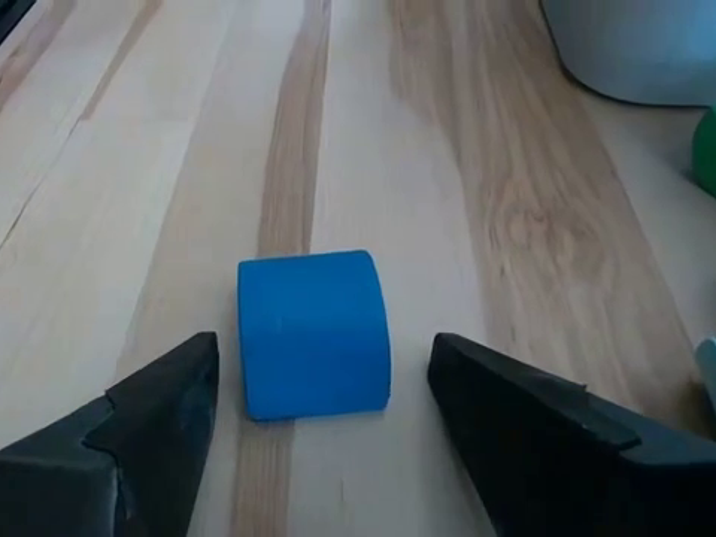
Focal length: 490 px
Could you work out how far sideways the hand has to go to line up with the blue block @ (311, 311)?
left: 0.7 cm
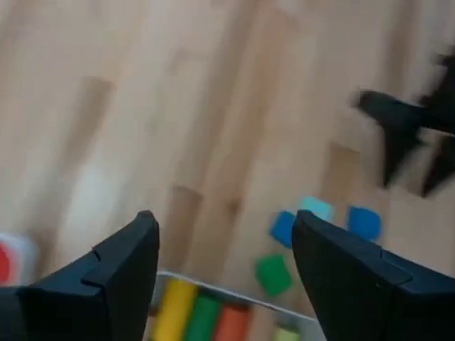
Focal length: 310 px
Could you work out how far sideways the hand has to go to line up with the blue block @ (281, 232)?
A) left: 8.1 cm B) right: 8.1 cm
B
